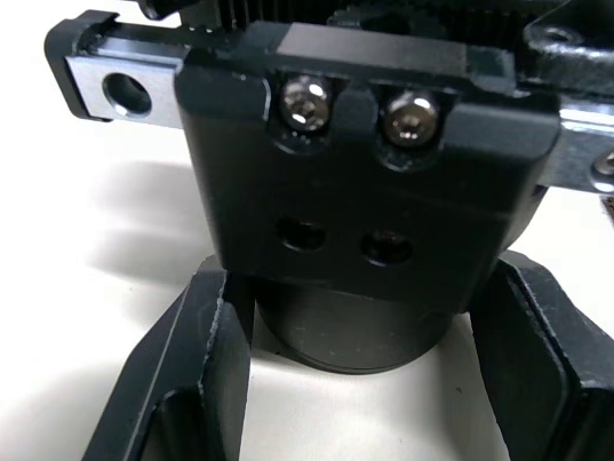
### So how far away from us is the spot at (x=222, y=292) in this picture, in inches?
3 inches

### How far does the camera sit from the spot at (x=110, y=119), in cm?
6 centimeters

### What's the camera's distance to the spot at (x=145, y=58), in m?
0.05 meters

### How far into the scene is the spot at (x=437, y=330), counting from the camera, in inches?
3 inches

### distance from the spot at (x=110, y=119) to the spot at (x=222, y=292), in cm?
3 centimeters

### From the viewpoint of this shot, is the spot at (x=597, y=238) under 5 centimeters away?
nope

